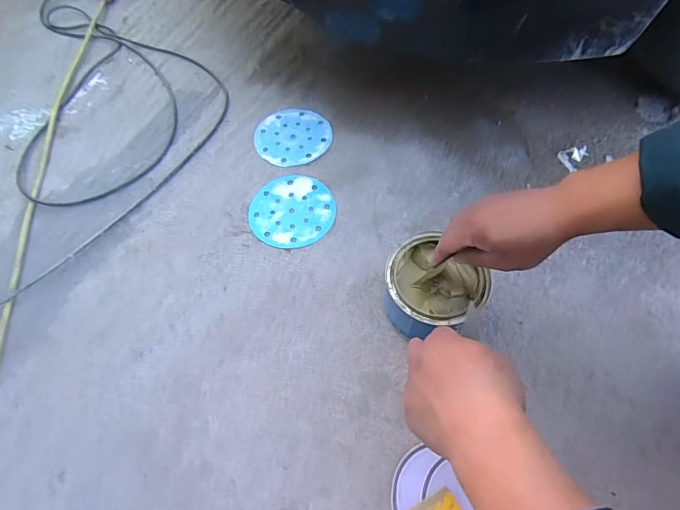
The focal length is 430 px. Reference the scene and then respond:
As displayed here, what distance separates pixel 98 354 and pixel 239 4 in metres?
0.875

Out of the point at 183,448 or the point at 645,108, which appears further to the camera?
the point at 645,108

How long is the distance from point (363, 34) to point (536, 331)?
0.534 m

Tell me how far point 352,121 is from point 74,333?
592 mm

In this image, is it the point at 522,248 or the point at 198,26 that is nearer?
the point at 522,248

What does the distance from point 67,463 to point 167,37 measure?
888mm

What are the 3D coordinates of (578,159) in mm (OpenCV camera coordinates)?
(416, -166, 749)

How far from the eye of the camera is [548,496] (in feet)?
0.773

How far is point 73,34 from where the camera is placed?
102.8 cm

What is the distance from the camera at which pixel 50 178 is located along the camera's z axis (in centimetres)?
78.9

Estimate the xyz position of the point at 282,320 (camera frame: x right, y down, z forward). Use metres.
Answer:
(-0.085, 0.096, 0.626)

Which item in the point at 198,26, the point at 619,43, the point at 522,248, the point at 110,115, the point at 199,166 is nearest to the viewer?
the point at 522,248

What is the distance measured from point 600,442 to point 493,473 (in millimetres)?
366

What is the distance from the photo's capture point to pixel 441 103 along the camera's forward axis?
0.843m

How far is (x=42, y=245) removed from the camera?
71.6cm

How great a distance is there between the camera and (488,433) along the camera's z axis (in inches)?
10.67

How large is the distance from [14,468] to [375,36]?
0.803 m

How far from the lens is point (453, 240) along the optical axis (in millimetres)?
451

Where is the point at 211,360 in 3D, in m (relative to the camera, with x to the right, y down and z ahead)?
(-0.181, 0.149, 0.604)

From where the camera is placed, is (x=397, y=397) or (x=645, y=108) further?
(x=645, y=108)

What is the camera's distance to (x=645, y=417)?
0.539 metres

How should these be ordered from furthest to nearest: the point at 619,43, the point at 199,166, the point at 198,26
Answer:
the point at 198,26 → the point at 199,166 → the point at 619,43

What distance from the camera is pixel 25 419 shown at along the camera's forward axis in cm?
58.2
